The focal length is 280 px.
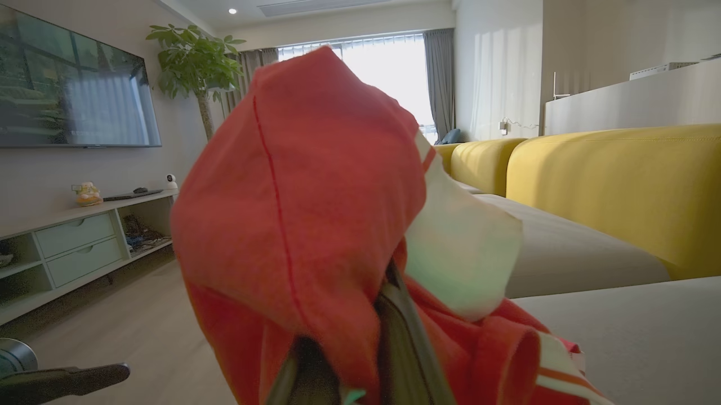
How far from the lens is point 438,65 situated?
3842 mm

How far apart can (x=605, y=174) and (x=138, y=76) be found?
310.3 centimetres

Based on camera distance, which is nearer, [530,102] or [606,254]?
[606,254]

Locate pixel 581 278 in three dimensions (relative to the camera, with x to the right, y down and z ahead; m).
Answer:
(0.544, 0.186, 0.677)

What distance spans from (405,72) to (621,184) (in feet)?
11.67

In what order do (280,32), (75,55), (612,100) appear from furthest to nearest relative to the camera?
(280,32), (75,55), (612,100)

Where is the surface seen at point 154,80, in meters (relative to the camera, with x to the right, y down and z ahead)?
(-1.831, -1.094, 2.472)

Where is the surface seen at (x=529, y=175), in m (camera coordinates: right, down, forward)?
(0.859, -0.132, 1.404)

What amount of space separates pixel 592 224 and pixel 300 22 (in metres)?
4.09

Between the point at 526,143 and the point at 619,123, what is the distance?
406mm

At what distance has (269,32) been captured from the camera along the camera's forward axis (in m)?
3.77

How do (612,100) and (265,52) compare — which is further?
(265,52)

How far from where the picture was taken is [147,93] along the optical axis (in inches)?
92.12

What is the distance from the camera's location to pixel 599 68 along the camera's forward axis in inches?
66.43

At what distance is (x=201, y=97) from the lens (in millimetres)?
2776

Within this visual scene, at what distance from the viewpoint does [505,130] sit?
2.34m

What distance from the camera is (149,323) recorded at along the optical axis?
1.28 m

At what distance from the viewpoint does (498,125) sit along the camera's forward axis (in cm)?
248.8

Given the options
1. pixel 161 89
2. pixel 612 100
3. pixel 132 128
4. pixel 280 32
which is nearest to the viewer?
pixel 612 100

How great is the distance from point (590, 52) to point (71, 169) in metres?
3.41

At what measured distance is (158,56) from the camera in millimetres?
2549

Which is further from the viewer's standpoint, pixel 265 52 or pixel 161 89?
pixel 265 52

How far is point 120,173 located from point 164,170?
43.5 cm
